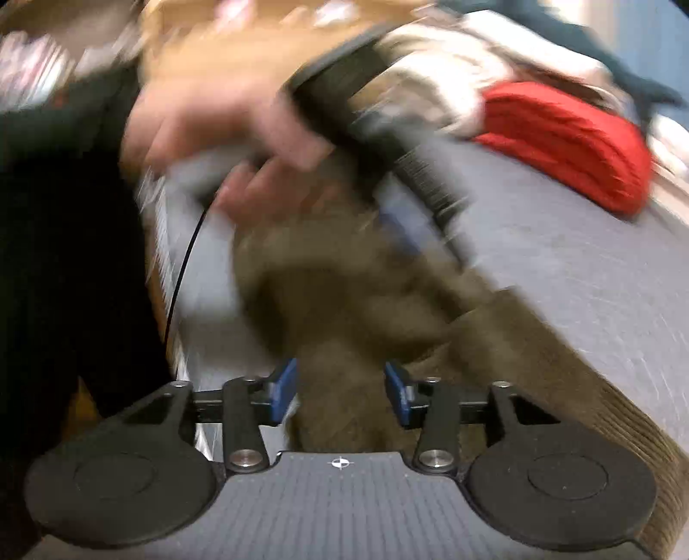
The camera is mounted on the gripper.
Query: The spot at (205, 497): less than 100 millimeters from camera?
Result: Yes.
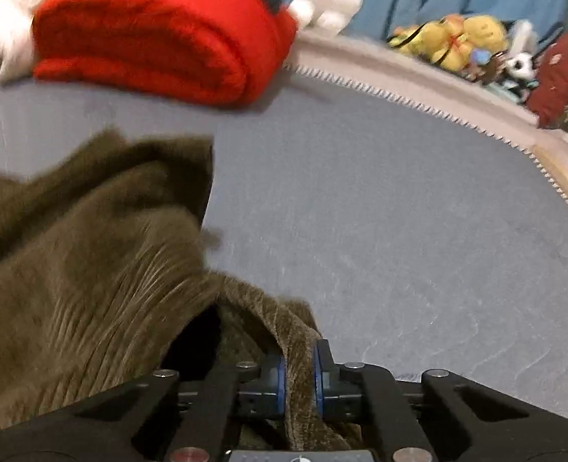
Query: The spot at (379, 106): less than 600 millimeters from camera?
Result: No.
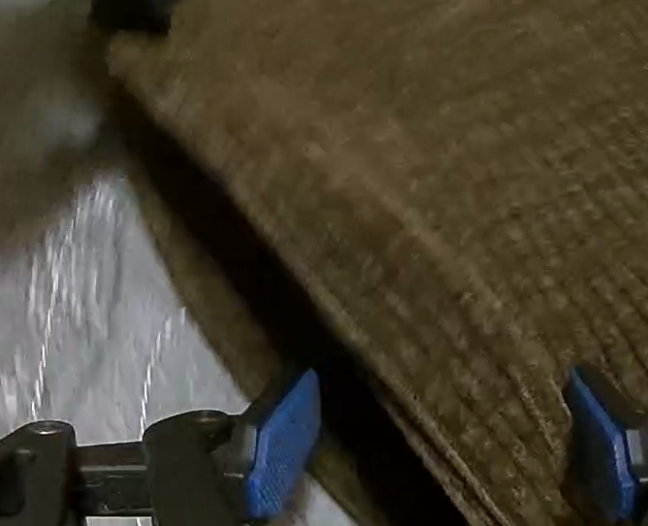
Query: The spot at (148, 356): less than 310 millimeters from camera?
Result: Yes.
